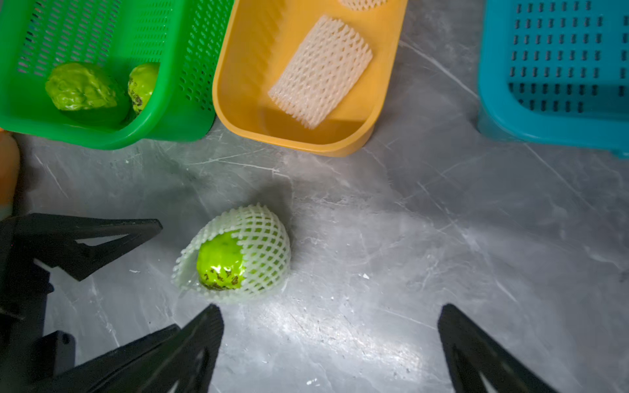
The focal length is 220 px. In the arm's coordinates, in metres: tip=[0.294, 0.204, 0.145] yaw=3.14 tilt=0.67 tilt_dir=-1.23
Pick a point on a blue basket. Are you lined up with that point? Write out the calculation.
Blue basket: pixel (553, 82)
Where the gripper would land if lowered straight down: (359, 266)
Error right in the image ≈ 0.179 m
Error up in the image ≈ 0.159 m
Image right, in the arm's axes = (cos(yaw), sin(yaw)) = (cos(3.14), sin(3.14)) = (-1.000, 0.002)
Image up, in the arm's axes = (-sin(yaw), cos(yaw)) = (-0.002, -1.000)
Move = error right × image right + error up × image up = 0.179 × (-1.000, 0.002) + 0.159 × (-0.002, -1.000) = (-0.179, -0.159) m
Goal = tip + move = (0.294, 0.204) + (-0.179, -0.159) = (0.115, 0.045) m
Distance to move = √((-0.179)² + (-0.159)²) = 0.239 m
Lined up (within 0.02 m)? 0.239 ≥ 0.02, so no
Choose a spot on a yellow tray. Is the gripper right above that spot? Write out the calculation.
Yellow tray: pixel (269, 26)
Where the gripper would land if lowered straight down: (359, 266)
Error right in the image ≈ -0.095 m
Error up in the image ≈ 0.249 m
Image right, in the arm's axes = (cos(yaw), sin(yaw)) = (cos(3.14), sin(3.14)) = (-1.000, 0.002)
Image up, in the arm's axes = (-sin(yaw), cos(yaw)) = (-0.002, -1.000)
Move = error right × image right + error up × image up = -0.095 × (-1.000, 0.002) + 0.249 × (-0.002, -1.000) = (0.095, -0.249) m
Goal = tip + move = (0.294, 0.204) + (0.095, -0.249) = (0.389, -0.045) m
Distance to move = √(0.095² + (-0.249)²) = 0.267 m
Lined up (within 0.02 m)? 0.267 ≥ 0.02, so no
